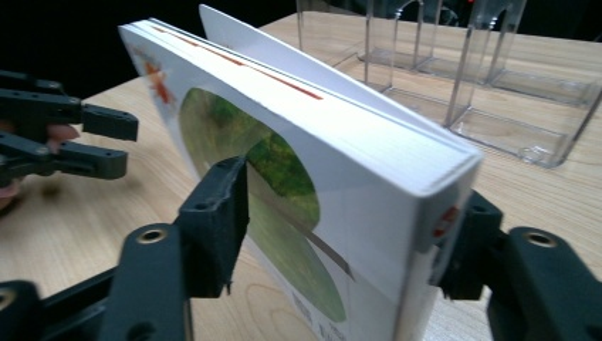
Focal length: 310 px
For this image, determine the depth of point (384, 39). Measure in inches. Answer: approximately 10.8 in
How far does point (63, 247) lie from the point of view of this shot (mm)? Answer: approximately 214 mm
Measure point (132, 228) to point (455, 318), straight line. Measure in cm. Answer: approximately 21.1 cm
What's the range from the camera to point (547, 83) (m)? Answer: approximately 0.303 m
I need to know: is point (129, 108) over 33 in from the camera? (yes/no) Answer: no
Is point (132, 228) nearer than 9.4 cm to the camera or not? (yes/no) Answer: no
